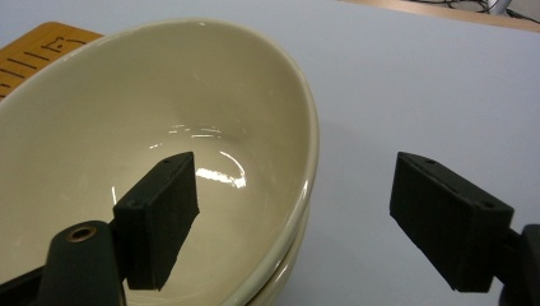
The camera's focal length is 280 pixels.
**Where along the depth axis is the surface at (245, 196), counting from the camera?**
About 190 mm.

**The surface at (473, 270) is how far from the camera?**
About 68 mm.

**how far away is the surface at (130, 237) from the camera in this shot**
About 66 mm.

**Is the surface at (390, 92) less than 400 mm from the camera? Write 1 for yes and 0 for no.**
1

